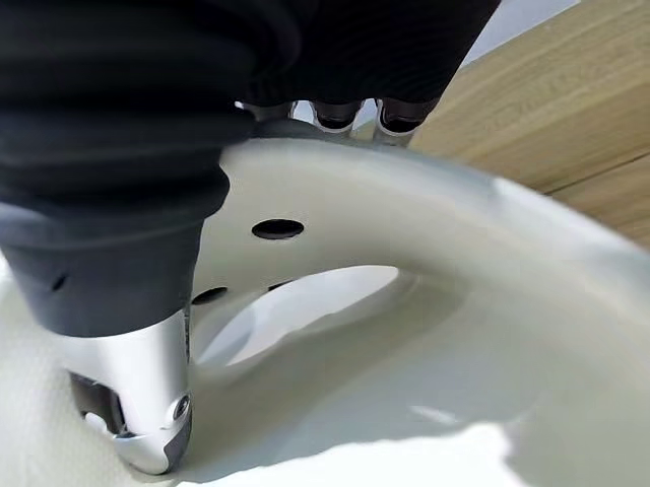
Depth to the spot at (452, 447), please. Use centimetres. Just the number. 9.1
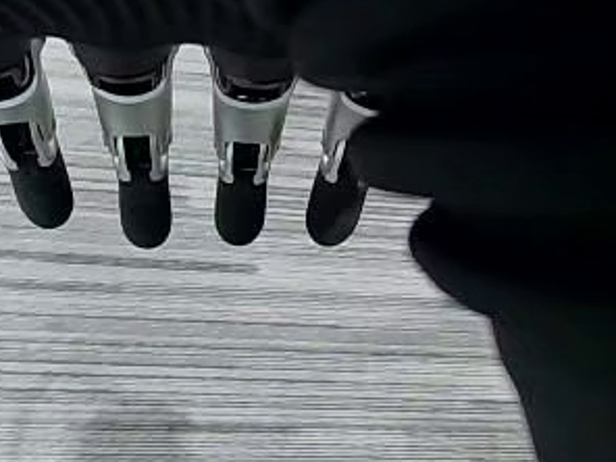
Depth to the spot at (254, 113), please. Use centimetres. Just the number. 16.1
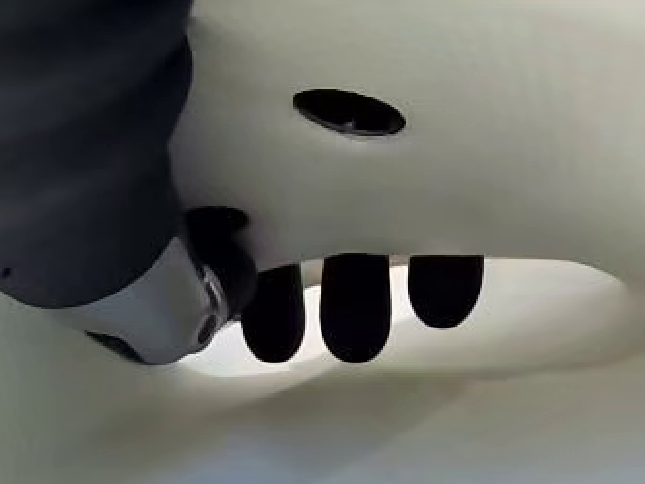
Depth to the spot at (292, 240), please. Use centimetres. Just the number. 12.1
